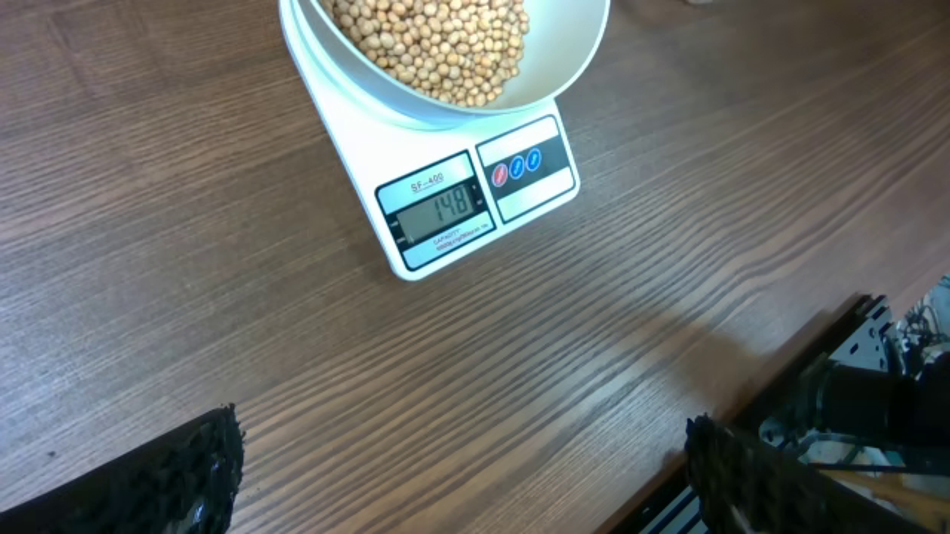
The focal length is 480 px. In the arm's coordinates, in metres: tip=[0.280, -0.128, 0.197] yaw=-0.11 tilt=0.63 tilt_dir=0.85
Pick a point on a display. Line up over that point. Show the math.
Display: at (447, 208)
Where the gripper would land: (339, 337)
Offset right in the image: about 0.062 m
Offset up in the image: about 0.080 m
Image right, in the arm's axes = (cos(yaw), sin(yaw)) = (cos(-0.11), sin(-0.11)) = (0.994, -0.110)
Image up, in the arm's axes = (-sin(yaw), cos(yaw)) = (0.110, 0.994)
Move = offset right * image right + offset up * image up = 0.062 * (0.994, -0.110) + 0.080 * (0.110, 0.994) = (0.070, 0.073) m
New position = tip + move = (0.280, -0.128) + (0.070, 0.073) = (0.350, -0.055) m
Distance to move = sqrt(0.070^2 + 0.073^2) = 0.101 m
Lined up already (within 0.02 m)? 0.101 >= 0.02, so no
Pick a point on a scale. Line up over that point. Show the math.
Scale: at (456, 180)
Where the gripper would land: (339, 337)
Offset right in the image: about 0.067 m
Offset up in the image: about 0.098 m
Image right, in the arm's axes = (cos(yaw), sin(yaw)) = (cos(-0.11), sin(-0.11)) = (0.994, -0.110)
Image up, in the arm's axes = (-sin(yaw), cos(yaw)) = (0.110, 0.994)
Move = offset right * image right + offset up * image up = 0.067 * (0.994, -0.110) + 0.098 * (0.110, 0.994) = (0.077, 0.090) m
New position = tip + move = (0.280, -0.128) + (0.077, 0.090) = (0.357, -0.038) m
Distance to move = sqrt(0.077^2 + 0.090^2) = 0.118 m
Lined up already (within 0.02 m)? 0.118 >= 0.02, so no
